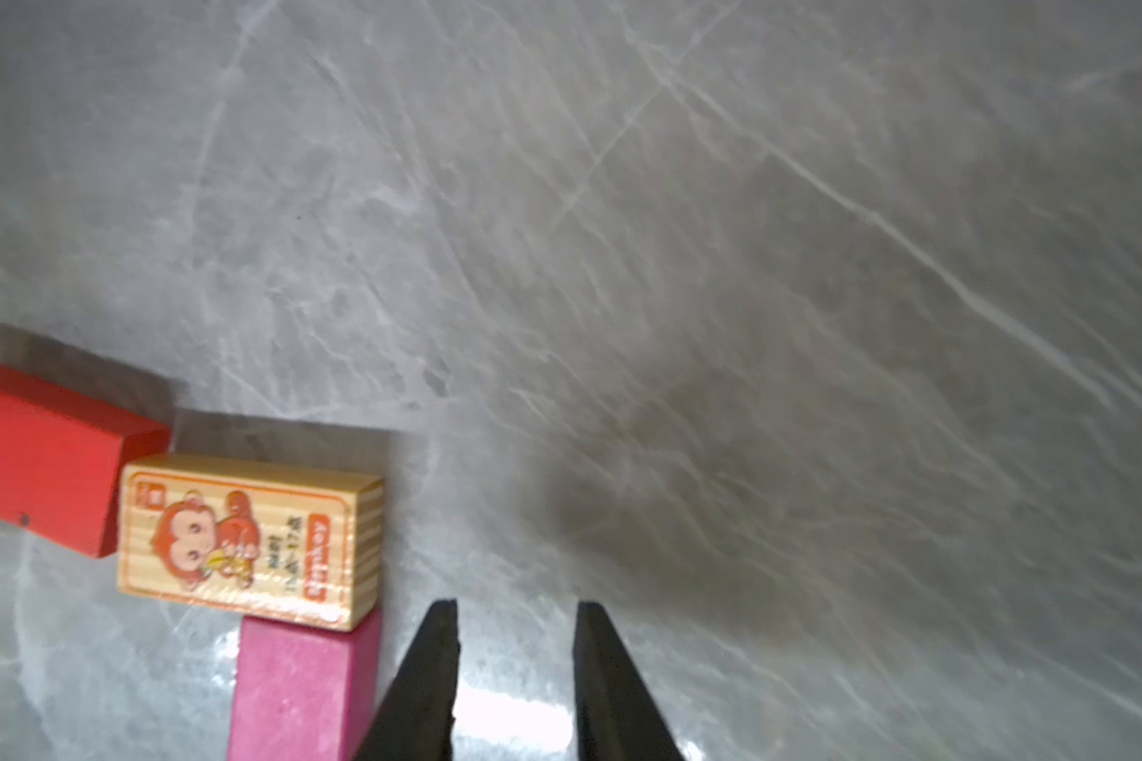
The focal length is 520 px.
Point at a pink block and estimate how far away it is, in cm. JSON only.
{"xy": [304, 672], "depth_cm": 11.5}
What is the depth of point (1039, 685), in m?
0.105
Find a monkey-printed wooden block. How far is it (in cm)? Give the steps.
Pixel: (258, 539)
Endpoints: (121, 525), (380, 555)
Size in the image = √((380 − 121)² + (555 − 525)²) = 261 px
Physical size ≈ 6.3 cm
Distance = focal length × physical size / size in the image = 520 × 6.3 / 261 = 12.6 cm
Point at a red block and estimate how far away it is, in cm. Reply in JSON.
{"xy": [24, 449], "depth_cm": 12.8}
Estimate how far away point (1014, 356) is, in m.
0.106
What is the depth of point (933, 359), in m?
0.109
